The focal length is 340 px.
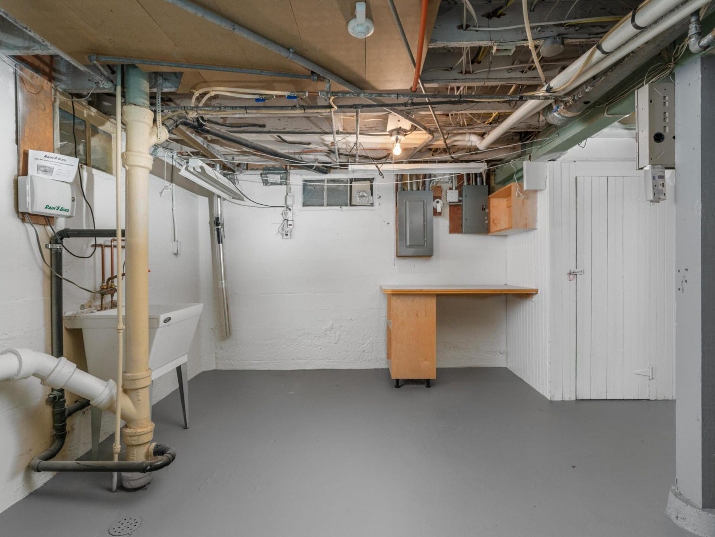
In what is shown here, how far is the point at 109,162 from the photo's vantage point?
226 centimetres

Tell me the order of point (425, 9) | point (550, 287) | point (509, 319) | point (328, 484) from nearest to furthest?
point (425, 9) → point (328, 484) → point (550, 287) → point (509, 319)

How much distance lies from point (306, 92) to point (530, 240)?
2.27 meters

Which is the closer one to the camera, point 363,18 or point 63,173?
point 363,18

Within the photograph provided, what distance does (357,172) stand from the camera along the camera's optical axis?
3.53 metres

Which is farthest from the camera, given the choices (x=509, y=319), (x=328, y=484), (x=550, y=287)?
(x=509, y=319)

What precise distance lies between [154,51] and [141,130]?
365 mm

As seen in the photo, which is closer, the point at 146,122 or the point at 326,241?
the point at 146,122

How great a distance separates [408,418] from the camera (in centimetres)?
242

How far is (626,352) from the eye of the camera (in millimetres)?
2707

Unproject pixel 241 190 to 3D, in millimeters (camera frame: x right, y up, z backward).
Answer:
(-1222, 820, -3635)

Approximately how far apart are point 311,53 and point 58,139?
143 centimetres

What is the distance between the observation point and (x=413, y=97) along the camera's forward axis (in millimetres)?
1835

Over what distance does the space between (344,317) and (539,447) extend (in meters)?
2.09

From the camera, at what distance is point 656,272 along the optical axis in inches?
106

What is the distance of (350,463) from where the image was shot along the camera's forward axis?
1.88 m

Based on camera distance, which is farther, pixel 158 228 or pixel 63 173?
pixel 158 228

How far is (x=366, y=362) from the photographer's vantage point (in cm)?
364

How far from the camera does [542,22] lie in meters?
1.52

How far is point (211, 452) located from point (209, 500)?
1.43 ft

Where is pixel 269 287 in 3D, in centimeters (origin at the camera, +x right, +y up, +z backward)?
(-93, -20, -364)

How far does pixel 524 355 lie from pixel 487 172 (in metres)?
1.89

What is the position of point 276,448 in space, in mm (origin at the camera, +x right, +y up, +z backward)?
(-479, -1066, -2047)
